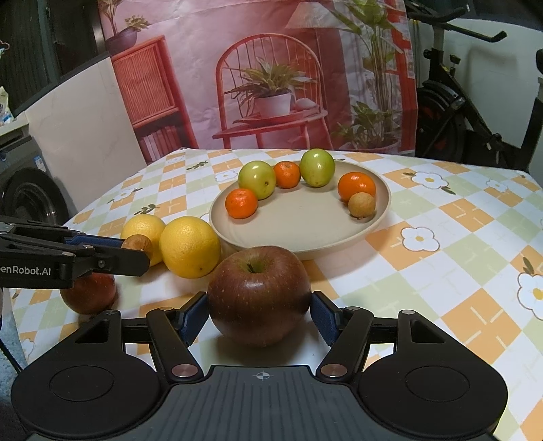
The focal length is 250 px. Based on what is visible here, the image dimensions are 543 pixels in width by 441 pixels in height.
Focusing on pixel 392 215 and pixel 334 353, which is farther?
pixel 392 215

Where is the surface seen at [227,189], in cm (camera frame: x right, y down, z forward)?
(-4.2, -6.1, 31.5)

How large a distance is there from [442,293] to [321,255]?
106 mm

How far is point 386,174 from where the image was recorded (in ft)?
1.065

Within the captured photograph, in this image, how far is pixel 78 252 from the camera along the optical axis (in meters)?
0.119

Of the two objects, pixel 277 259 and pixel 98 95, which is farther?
pixel 98 95

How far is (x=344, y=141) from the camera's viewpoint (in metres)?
0.993

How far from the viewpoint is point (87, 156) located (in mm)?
1041

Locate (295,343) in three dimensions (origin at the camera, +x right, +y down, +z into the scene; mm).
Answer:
(24, 72, 159)

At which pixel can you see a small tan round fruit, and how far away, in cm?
[362,204], 23.5 cm

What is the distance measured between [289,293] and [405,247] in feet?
0.471

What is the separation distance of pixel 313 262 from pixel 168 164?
0.498 m

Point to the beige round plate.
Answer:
(339,234)

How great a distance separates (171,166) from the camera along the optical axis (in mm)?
556

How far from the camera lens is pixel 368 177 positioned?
0.835 feet

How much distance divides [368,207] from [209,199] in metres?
0.223

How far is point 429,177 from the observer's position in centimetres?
29.6

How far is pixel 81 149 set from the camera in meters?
1.010
